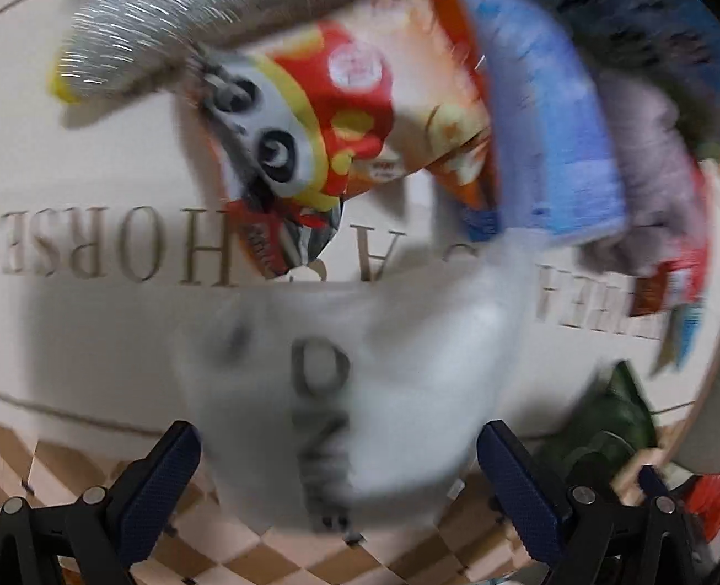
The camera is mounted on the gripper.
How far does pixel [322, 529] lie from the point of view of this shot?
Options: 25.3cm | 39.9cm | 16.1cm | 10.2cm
10.2cm
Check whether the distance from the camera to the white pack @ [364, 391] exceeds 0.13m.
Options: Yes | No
No
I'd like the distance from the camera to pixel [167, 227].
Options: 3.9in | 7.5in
3.9in
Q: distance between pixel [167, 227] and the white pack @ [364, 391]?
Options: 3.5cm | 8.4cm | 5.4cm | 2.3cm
8.4cm
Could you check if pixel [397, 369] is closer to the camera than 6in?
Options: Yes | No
Yes
